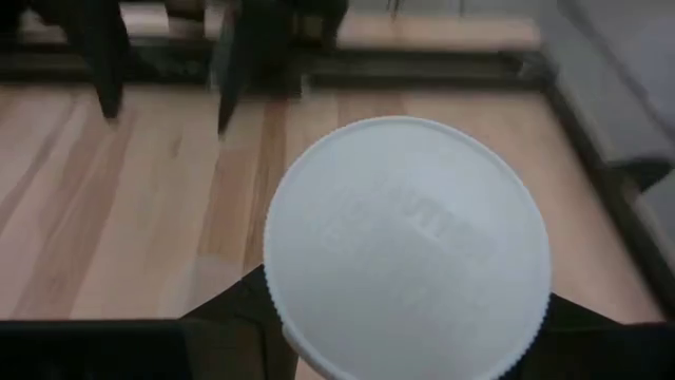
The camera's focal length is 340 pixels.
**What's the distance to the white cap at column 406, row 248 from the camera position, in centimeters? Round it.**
About 6 centimeters.

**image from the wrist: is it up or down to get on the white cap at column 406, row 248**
Up.

